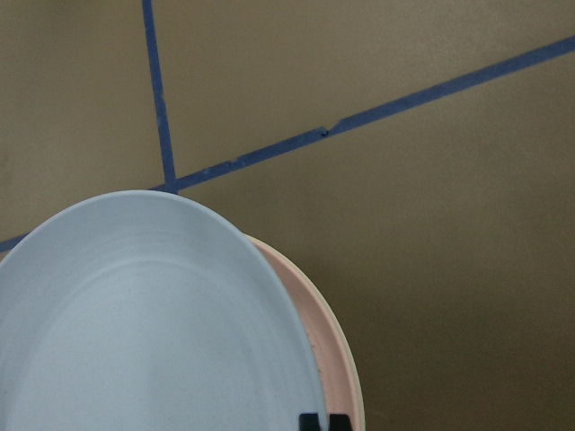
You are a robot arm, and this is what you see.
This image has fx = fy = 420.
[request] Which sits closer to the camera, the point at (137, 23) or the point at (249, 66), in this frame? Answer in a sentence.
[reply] The point at (249, 66) is closer to the camera.
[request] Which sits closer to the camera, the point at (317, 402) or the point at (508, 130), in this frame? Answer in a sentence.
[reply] The point at (317, 402) is closer to the camera.
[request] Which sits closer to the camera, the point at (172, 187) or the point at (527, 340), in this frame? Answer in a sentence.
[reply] The point at (527, 340) is closer to the camera.
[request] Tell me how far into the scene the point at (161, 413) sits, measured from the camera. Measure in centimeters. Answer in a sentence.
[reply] I'd estimate 19.3 centimeters.
